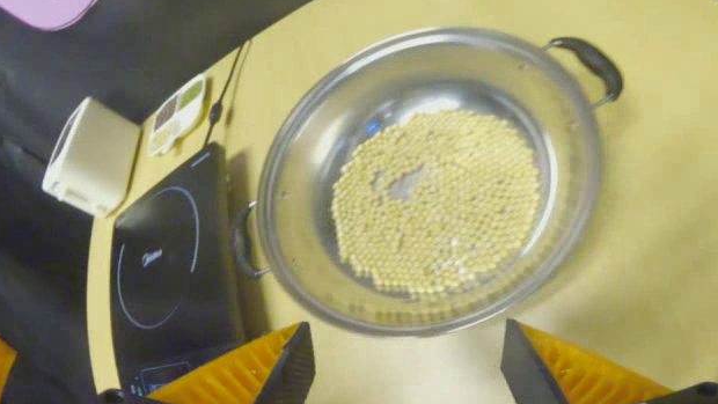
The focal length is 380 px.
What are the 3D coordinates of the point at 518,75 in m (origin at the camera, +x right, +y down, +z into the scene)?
(0.125, -0.114, 0.260)

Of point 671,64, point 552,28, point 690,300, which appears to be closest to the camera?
point 690,300

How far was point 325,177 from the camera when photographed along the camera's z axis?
0.369 metres

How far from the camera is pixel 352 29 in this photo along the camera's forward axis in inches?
19.71

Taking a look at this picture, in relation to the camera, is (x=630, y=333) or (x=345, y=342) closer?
(x=630, y=333)

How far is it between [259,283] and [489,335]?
24.5 cm

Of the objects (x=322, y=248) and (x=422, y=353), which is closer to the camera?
(x=422, y=353)

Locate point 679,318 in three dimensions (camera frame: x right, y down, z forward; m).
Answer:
(0.219, 0.100, 0.176)

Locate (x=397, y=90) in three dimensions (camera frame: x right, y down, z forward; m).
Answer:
(0.037, -0.125, 0.351)

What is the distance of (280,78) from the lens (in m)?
0.535

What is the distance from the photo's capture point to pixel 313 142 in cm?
35.9

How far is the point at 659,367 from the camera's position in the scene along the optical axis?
0.170m

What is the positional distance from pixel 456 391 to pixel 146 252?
0.406m

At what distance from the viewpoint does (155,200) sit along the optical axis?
1.523 feet

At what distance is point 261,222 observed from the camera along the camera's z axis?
309mm

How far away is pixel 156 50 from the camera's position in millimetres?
609

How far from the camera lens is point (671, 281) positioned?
190 mm

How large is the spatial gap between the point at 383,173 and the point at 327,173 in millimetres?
58

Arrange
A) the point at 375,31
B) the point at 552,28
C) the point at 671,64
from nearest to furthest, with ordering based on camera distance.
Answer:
the point at 671,64 → the point at 552,28 → the point at 375,31

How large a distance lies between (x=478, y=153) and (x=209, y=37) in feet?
1.984

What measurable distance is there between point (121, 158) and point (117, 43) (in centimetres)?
26.7

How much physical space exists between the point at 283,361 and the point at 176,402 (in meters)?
0.042

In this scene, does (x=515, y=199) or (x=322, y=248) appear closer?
(x=515, y=199)
